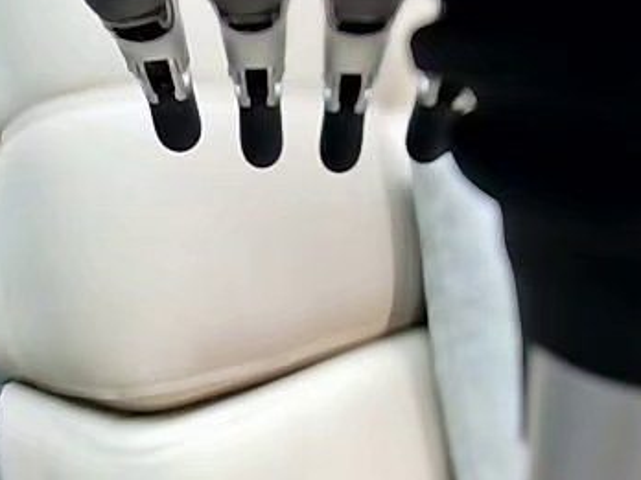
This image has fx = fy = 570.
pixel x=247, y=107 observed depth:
7.0 in
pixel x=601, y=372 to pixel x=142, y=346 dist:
13.5 in
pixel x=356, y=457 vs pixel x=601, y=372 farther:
pixel x=356, y=457
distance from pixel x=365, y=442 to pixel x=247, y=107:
14.6 in
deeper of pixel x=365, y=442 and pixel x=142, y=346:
pixel x=365, y=442
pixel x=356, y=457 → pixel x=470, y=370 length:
4.9 in
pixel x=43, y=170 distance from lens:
14.5 in
